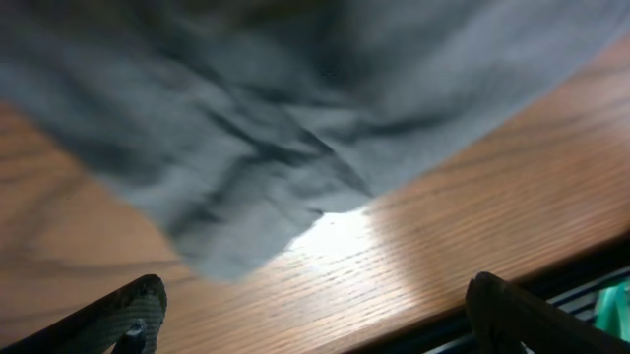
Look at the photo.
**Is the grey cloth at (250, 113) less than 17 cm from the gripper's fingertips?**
yes

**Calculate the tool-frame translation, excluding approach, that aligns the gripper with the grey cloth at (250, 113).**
left: 3.1 cm, then up: 3.3 cm

